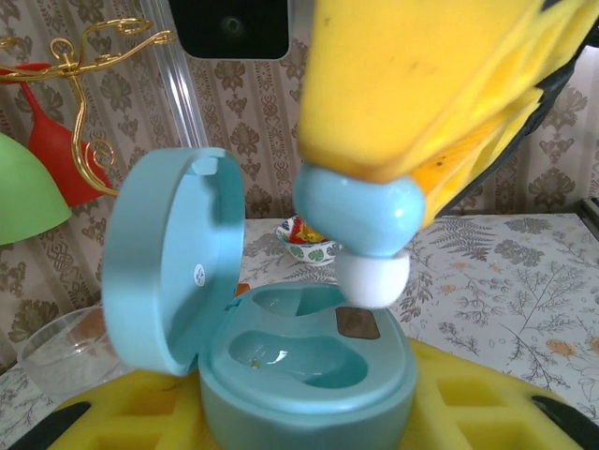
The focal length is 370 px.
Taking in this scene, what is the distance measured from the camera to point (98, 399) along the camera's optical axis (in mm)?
62

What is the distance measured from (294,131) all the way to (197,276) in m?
0.68

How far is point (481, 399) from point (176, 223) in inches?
2.56

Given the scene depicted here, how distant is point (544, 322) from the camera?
37.5cm

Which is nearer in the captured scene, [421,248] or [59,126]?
[59,126]

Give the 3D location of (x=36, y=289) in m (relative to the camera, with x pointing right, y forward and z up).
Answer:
(-0.368, 0.498, -0.088)

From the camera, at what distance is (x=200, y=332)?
0.07 metres

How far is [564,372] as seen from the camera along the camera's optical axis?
0.32 m

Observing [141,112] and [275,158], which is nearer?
[141,112]

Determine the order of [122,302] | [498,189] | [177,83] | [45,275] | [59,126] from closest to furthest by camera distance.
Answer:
[122,302] → [59,126] → [45,275] → [498,189] → [177,83]

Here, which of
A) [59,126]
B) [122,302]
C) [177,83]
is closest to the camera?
[122,302]

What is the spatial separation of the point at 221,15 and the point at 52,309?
0.55m

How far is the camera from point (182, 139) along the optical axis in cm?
77.9

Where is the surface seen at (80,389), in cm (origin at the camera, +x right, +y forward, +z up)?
(-20.0, 32.6, -14.8)

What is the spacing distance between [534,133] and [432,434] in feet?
2.22

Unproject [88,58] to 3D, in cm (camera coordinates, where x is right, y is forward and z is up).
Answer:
(-34.3, 57.8, 26.7)

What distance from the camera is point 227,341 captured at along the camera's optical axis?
2.56 inches

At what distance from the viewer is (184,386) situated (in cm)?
6.5

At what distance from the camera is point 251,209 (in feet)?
2.77

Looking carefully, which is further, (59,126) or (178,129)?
(178,129)

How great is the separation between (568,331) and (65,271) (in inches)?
25.37

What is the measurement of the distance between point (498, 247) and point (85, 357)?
519 mm

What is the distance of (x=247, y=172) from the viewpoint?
0.81 metres
